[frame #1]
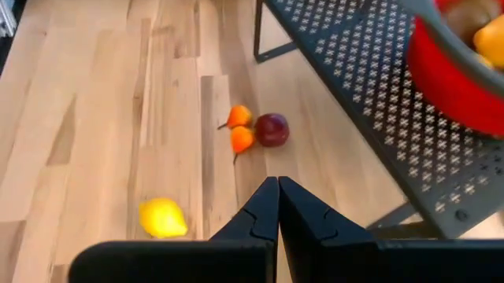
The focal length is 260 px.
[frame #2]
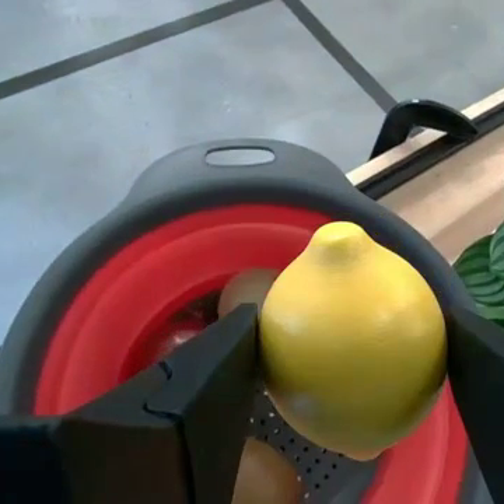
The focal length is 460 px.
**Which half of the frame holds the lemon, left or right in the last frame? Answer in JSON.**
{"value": "right"}

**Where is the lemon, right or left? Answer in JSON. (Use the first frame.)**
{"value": "left"}

